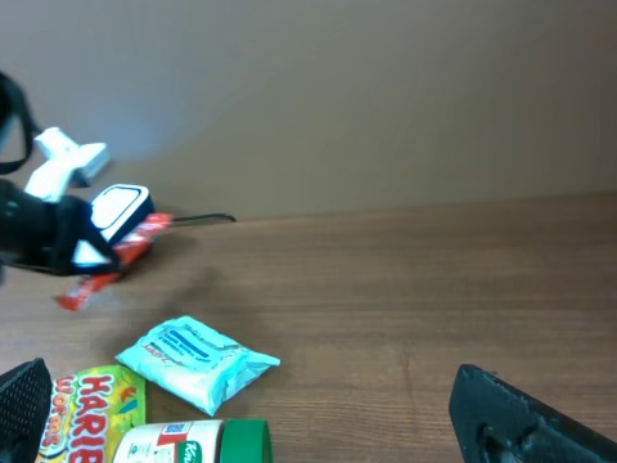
[request] How far left/right must the TCP travel to sit in line with the wipes packet at <184, 355>? Use a full sentence.
[reply] The left-right offset of the wipes packet at <184, 355> with respect to the end effector is 5.8 cm left.
[request] Estimate the distance between the camera and the wipes packet at <184, 355>. Use a full sentence.
[reply] The z-distance from the camera to the wipes packet at <184, 355> is 35.3 cm.
[request] Tell me whether the jar is left or right of the end effector. Use a full sentence.
[reply] To line up with the jar, the gripper must shift left.
[request] Forward gap along the approach axis between gripper tips and the jar? Use a full sentence.
[reply] Along where the gripper points, the separation between its tips and the jar is 8.3 cm.
